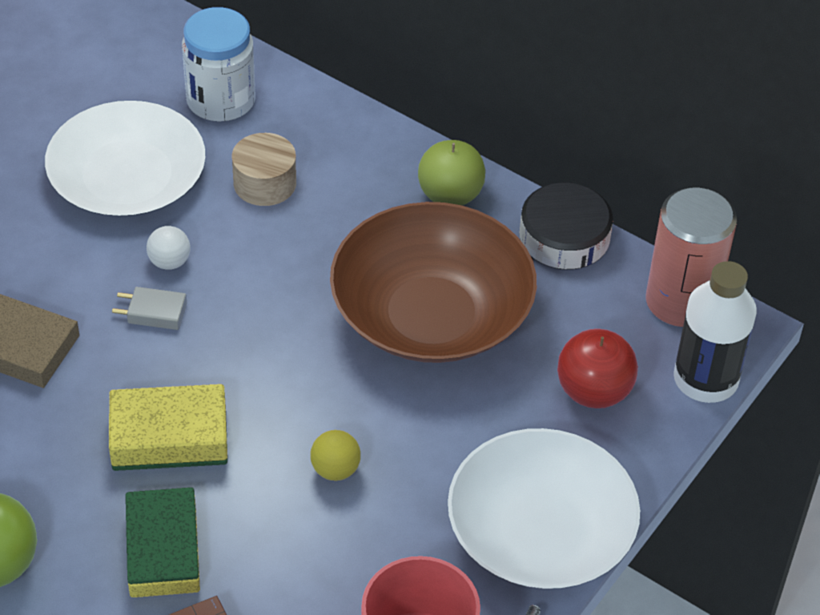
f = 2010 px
As far as I can tell, the jar located at x=219, y=64 is 6.3 ft from the camera.
In terms of distance to the camera, between the cylinder located at x=264, y=169 and the spot at pixel x=529, y=169 the larger belongs to the spot at pixel x=529, y=169.
The distance between the lens and the spot at pixel x=737, y=247 is 6.8 ft.
